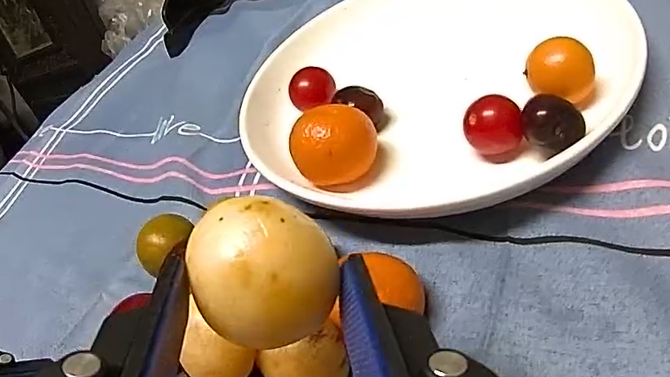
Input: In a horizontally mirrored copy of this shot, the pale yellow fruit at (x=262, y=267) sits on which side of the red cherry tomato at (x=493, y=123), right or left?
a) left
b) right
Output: b
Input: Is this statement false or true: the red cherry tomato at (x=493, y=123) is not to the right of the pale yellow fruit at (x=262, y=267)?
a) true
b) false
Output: b
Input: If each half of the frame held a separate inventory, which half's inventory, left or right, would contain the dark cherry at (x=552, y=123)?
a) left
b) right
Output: b
